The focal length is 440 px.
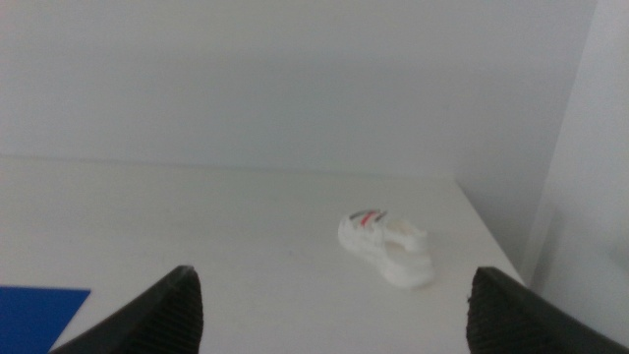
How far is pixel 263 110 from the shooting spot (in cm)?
62.3

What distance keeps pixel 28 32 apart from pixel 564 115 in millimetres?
736

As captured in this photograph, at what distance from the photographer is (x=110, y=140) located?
644mm

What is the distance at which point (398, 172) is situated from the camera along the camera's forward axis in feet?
2.166

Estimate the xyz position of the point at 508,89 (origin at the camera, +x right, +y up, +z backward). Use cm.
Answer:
(27.6, 12.3, -61.4)

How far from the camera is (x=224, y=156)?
2.139ft

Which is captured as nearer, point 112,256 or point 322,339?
point 322,339

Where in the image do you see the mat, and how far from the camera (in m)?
[40,315], 0.360 m

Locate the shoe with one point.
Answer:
(386, 247)

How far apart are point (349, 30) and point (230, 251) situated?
1.058 ft

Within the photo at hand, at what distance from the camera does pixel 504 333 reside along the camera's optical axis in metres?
0.099

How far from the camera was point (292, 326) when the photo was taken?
36.4cm

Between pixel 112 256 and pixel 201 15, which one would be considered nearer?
pixel 112 256

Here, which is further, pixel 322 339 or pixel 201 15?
pixel 201 15

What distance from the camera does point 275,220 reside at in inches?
20.66

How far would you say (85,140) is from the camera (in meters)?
0.644

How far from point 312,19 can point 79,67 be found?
32.0 centimetres

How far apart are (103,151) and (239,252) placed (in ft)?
1.045

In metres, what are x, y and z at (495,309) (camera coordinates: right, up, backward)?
(0.044, -0.030, -0.103)
